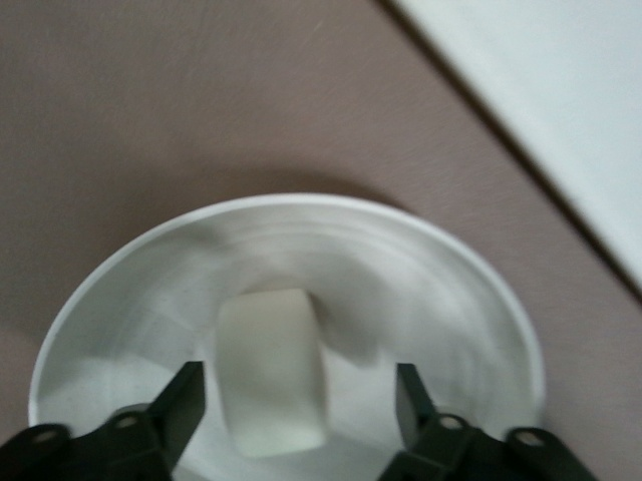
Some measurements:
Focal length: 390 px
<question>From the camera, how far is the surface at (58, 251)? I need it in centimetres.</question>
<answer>Approximately 14.4 cm.</answer>
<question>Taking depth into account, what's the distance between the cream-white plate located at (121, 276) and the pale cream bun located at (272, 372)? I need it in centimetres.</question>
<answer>approx 6.7 cm</answer>
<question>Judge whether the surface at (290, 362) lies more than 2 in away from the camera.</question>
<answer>Yep</answer>
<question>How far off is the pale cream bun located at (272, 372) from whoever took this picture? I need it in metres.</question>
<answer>Its depth is about 0.139 m.</answer>
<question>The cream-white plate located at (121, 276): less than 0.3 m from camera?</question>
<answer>Yep</answer>
